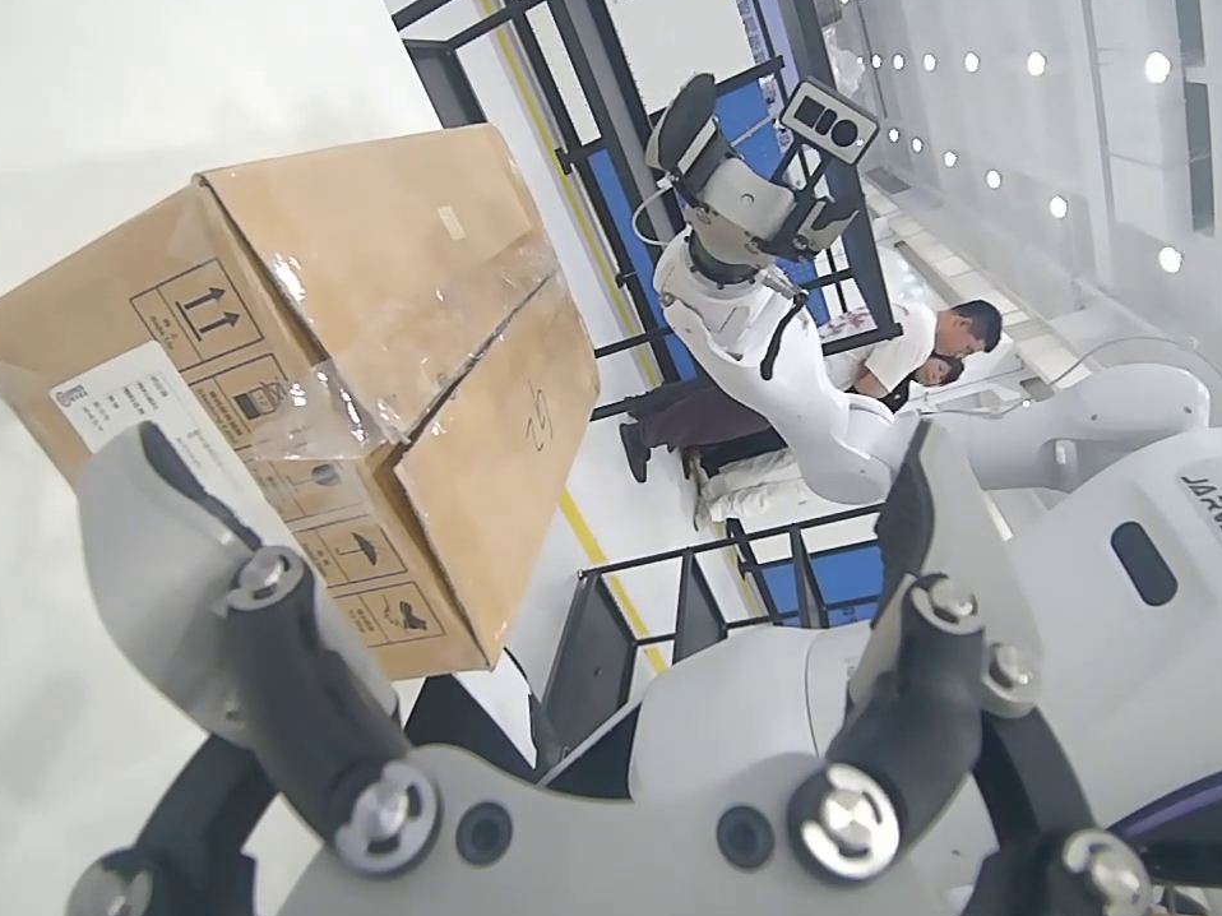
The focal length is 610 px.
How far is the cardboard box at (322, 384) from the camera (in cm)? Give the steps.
Physical size ~ 23.1 cm
Edge pixels: (196, 179), (493, 661)
Apparent size = sqrt((493 - 196)**2 + (661 - 179)**2) = 566 px
Depth = focal length * physical size / apparent size = 610 * 23.1 / 566 = 24.9 cm
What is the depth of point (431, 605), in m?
0.28
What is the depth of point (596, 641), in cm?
191.5
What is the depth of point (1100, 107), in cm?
438.6
